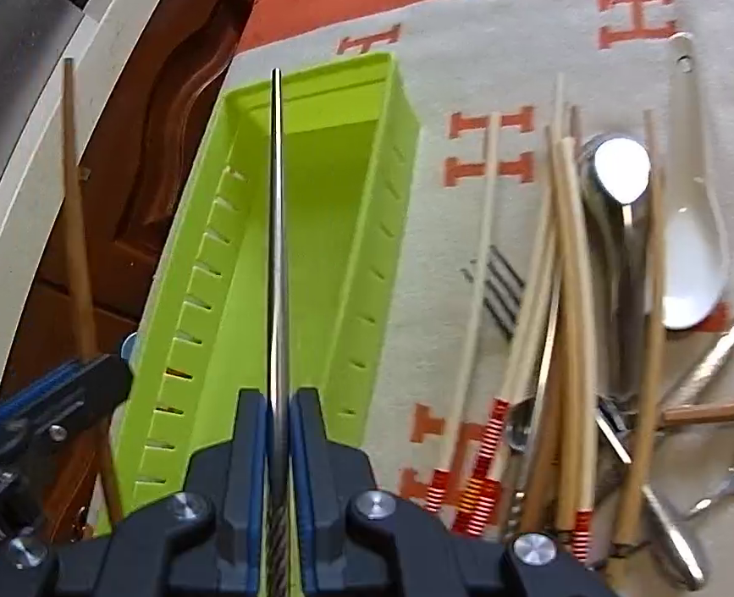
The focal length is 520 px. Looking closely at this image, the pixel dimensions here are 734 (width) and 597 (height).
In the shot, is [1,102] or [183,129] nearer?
[1,102]

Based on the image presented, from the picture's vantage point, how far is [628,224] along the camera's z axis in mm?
179

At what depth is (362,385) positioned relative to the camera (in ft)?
0.731

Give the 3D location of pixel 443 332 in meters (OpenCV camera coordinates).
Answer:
(0.034, 0.015, 0.228)

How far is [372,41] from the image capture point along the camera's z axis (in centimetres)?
30.8

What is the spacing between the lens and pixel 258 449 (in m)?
0.099

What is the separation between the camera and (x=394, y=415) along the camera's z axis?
8.88 inches

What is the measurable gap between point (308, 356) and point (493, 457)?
0.106 metres

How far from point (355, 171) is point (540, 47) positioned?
0.412 feet

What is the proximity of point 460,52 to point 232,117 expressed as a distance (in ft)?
0.464

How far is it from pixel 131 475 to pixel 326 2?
1.144 feet

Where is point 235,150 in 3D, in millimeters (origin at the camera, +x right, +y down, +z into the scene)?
(-77, -89, 294)

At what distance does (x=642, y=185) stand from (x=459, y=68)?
0.440 feet

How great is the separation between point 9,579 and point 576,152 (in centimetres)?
24.5

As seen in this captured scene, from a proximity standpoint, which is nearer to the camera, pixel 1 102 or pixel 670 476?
pixel 670 476

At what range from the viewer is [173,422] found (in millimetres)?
261

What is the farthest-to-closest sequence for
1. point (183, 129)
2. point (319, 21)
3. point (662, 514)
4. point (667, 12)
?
point (183, 129), point (319, 21), point (667, 12), point (662, 514)

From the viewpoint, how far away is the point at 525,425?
18.9cm

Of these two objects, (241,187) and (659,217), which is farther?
(241,187)

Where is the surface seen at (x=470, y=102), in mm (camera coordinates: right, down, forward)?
(58, -102, 258)

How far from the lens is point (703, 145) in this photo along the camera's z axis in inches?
6.99

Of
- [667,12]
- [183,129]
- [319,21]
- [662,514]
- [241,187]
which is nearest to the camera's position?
[662,514]

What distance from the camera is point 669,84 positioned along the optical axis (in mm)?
205
